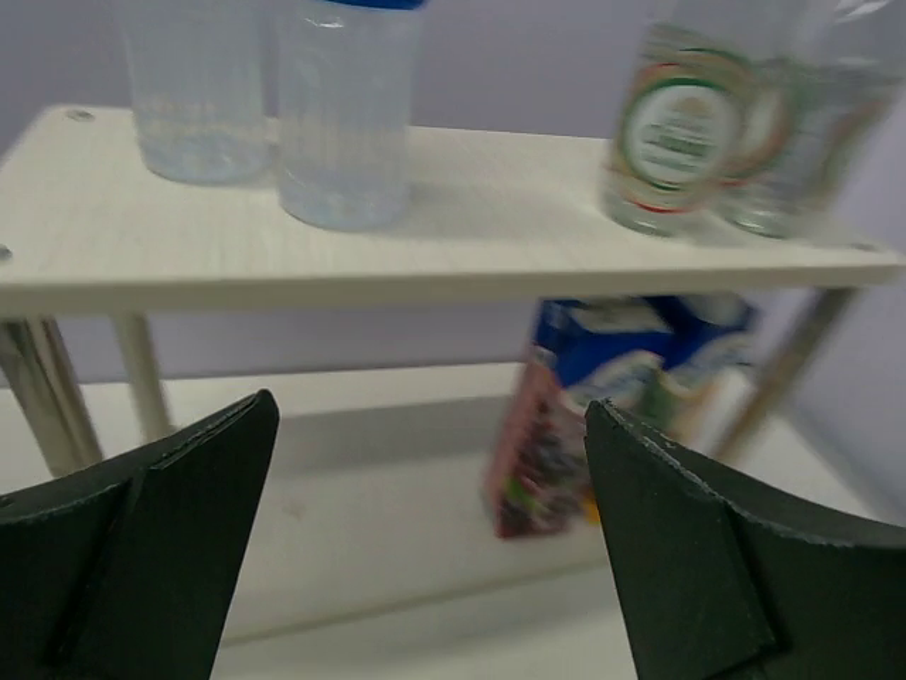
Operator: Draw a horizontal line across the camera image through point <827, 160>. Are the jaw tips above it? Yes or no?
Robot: No.
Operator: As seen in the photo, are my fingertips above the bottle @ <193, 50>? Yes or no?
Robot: No.
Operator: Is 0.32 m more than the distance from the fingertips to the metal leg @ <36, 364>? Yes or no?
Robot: Yes.
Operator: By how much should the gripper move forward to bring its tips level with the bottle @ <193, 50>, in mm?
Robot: About 163 mm.
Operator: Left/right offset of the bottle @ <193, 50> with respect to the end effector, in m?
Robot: Left: 0.107 m.
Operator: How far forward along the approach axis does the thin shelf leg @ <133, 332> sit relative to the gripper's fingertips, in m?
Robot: About 0.178 m.
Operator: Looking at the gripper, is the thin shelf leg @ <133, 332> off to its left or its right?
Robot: Left.
